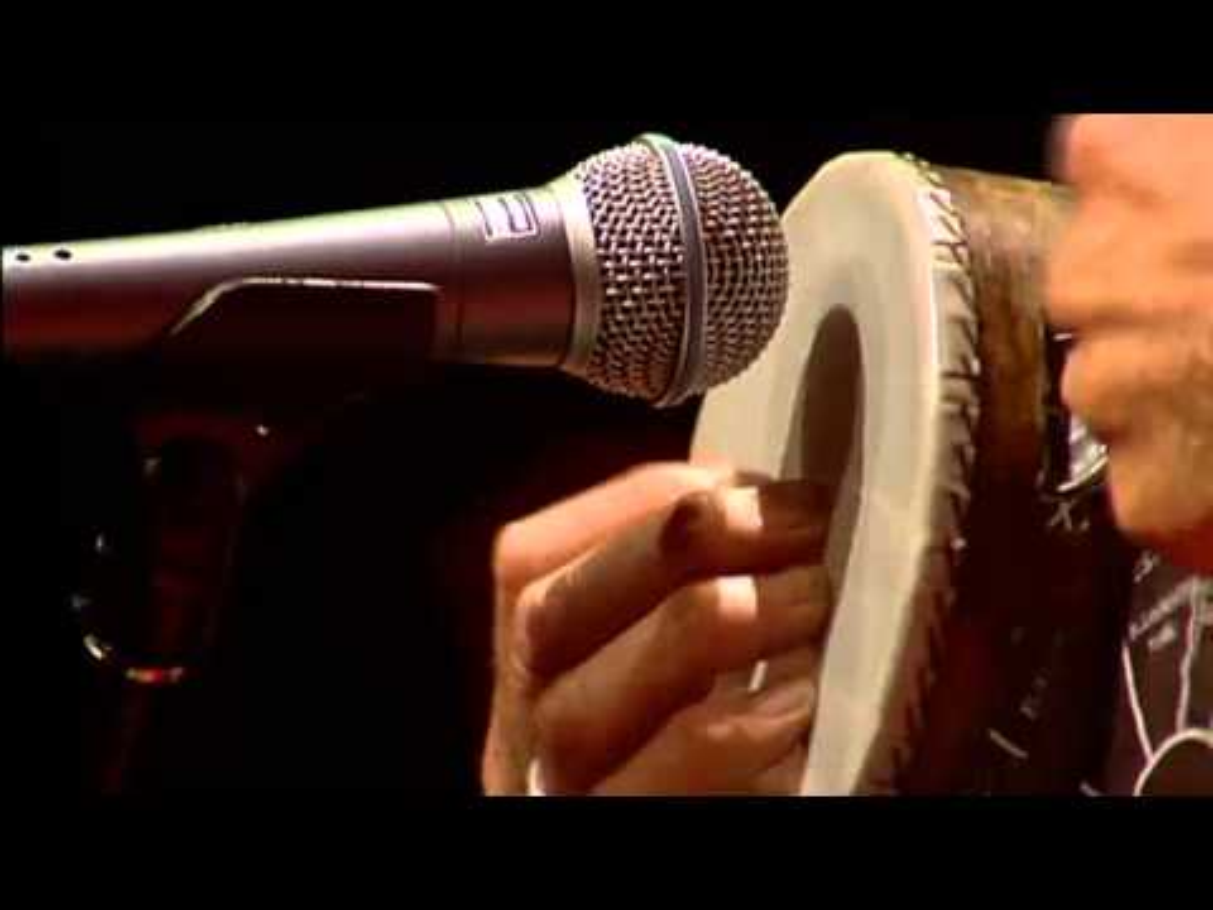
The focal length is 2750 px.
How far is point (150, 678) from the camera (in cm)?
51.8
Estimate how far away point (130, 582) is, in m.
0.523
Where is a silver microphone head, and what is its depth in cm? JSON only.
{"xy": [675, 271], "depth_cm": 53.4}
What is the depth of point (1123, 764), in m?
0.581
